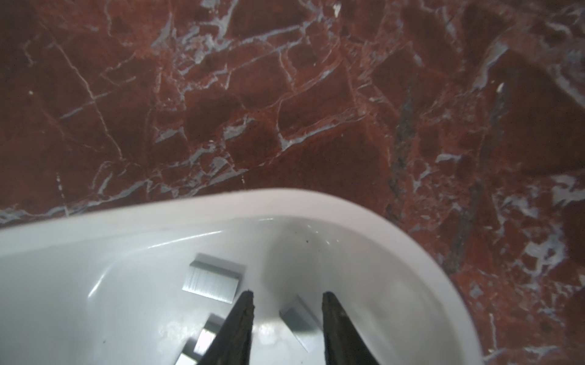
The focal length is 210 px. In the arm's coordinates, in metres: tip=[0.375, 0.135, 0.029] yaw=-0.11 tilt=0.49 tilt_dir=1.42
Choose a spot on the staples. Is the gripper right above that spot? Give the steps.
Staples: at (299, 317)
Where the gripper would land: (282, 286)
Offset right in the picture ≈ 0.009 m
Offset up in the picture ≈ -0.015 m
Picture right, in the arm's axes = (cos(yaw), sin(yaw)) = (cos(-0.11), sin(-0.11)) = (0.994, -0.110)
Picture up, in the arm's axes = (-sin(yaw), cos(yaw)) = (0.110, 0.994)
Move = offset right × picture right + offset up × picture up = 0.009 × (0.994, -0.110) + (-0.015) × (0.110, 0.994) = (0.007, -0.016) m
Target = tip + move = (0.375, 0.135) + (0.007, -0.016) = (0.382, 0.119) m
Distance to move = √(0.007² + (-0.016)²) = 0.017 m
Lined up (within 0.02 m)? 0.017 < 0.02, so yes
